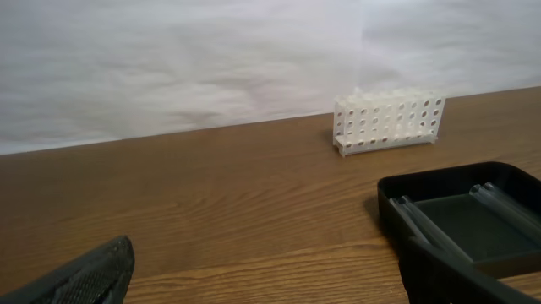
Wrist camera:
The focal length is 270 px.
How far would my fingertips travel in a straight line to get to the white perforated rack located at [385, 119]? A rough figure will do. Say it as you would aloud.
Forty-three centimetres
